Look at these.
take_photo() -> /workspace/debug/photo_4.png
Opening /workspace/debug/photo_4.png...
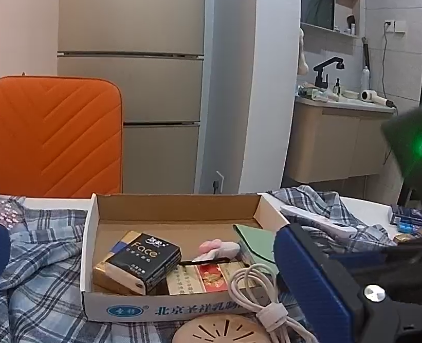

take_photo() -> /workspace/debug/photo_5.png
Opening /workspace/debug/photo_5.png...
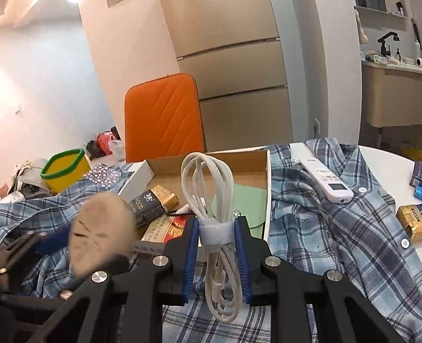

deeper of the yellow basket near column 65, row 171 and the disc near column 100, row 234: The yellow basket.
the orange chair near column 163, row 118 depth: 2.2ft.
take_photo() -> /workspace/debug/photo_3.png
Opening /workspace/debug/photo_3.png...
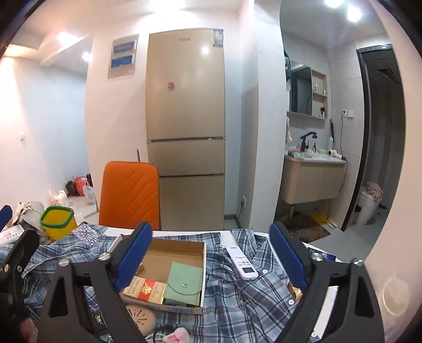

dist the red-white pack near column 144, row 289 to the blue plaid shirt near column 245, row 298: 0.7ft.
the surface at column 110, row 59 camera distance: 3.7ft.
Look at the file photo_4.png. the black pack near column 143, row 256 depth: 1.0ft.
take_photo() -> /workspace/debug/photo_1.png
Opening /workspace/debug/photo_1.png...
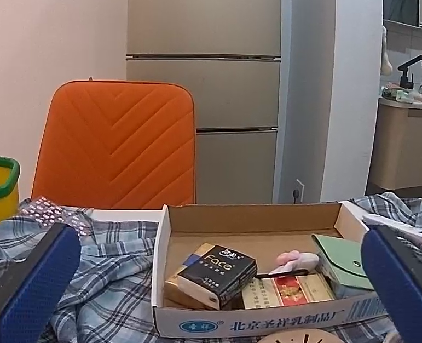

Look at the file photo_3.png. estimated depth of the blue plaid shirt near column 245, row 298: 0.9ft.
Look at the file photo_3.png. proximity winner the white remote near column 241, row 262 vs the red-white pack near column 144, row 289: The red-white pack.
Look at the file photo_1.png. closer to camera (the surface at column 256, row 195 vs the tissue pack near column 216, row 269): The tissue pack near column 216, row 269.
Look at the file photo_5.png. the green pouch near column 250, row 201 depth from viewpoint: 0.9ft.
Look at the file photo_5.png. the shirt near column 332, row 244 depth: 0.7ft.
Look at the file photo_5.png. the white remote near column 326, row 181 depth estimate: 0.8ft.
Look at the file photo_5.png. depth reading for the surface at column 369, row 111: 3.3ft.
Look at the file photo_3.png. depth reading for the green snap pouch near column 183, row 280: 0.9ft.
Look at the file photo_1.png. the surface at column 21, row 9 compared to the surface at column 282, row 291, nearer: The surface at column 282, row 291.
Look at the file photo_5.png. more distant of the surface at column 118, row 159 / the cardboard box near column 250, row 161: The surface at column 118, row 159.
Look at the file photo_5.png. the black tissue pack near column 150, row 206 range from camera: 0.9ft.
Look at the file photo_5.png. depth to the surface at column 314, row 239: 0.7ft.
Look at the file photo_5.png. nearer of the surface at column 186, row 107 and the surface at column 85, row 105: The surface at column 186, row 107.
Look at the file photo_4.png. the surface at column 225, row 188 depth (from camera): 5.2ft.
